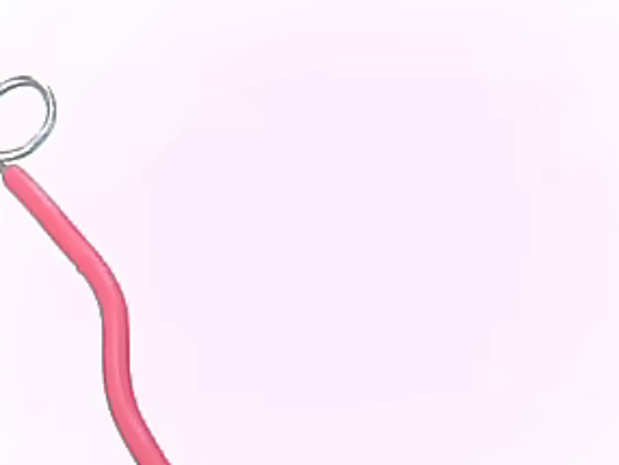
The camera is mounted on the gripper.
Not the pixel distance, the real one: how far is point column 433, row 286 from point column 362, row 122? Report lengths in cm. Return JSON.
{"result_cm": 3.4}
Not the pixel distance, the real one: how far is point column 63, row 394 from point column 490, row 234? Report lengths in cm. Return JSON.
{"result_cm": 7.8}
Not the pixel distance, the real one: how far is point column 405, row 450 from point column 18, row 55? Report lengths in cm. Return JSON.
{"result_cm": 10.6}
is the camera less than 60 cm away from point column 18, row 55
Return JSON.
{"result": true}
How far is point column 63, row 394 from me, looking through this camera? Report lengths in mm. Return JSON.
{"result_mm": 249}
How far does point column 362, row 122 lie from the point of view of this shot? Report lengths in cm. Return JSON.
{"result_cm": 26.7}
